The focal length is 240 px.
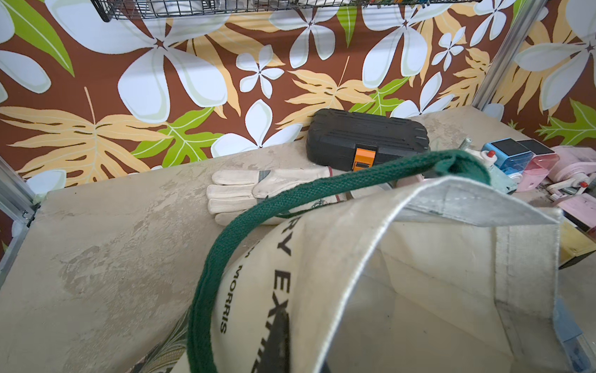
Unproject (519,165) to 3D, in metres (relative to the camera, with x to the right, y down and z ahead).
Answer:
(0.391, -0.035, 0.431)

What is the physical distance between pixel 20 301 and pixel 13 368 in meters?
0.09

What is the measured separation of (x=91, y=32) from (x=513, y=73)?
996mm

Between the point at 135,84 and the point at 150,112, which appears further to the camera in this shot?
the point at 150,112

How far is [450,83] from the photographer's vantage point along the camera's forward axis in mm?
704

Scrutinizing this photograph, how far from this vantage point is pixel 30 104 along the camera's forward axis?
36.5cm

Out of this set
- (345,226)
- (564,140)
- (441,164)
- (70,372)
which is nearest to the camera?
(345,226)

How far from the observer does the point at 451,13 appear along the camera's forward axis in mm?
564

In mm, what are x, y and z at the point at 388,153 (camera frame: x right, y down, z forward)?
(171, -57, 458)

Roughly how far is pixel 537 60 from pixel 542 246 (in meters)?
0.78

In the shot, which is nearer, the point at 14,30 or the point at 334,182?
the point at 334,182

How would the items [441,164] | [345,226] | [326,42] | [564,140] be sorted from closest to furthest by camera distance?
[345,226] → [441,164] → [326,42] → [564,140]

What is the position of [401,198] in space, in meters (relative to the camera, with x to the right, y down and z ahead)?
(0.036, 0.004, 0.085)

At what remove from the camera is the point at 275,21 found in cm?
43.3

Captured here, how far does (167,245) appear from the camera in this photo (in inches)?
14.51

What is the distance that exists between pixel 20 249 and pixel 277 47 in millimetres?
534

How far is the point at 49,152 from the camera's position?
41.4cm

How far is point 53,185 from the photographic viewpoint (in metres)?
0.45

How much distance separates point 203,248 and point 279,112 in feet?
1.07

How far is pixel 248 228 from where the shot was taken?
0.473 ft

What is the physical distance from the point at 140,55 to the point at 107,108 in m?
0.11

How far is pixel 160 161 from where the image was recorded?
506 millimetres
